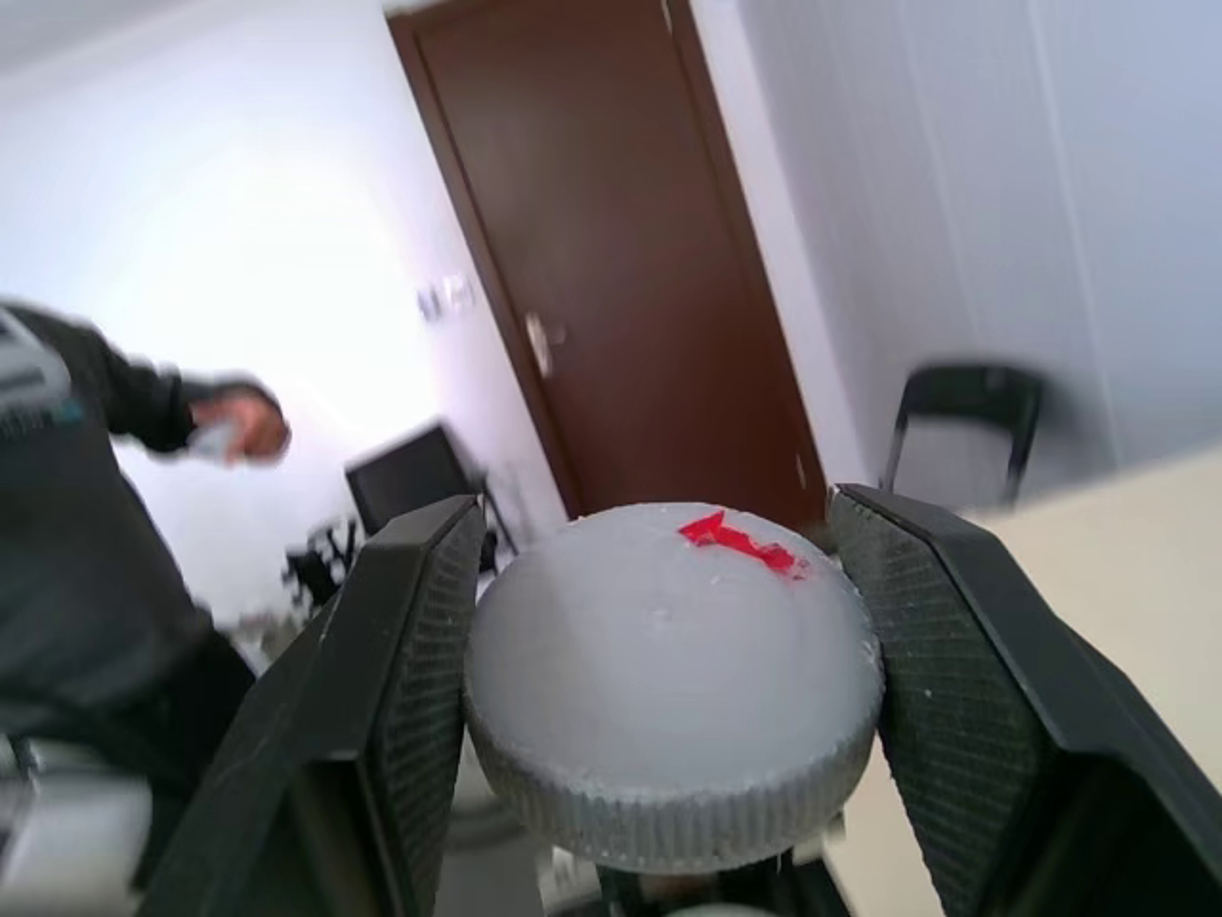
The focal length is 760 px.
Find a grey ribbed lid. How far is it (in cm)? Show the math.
Location: (676, 696)
Edge pixels: (466, 688), (881, 688)
Span in pixels = 881 - 466 = 415 px
Actual span ≈ 4.5 cm
Distance = focal length · actual span / span in pixels = 760 · 4.5 / 415 = 8.2 cm
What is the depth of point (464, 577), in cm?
8.9
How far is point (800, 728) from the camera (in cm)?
7.4
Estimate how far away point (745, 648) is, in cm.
8.2
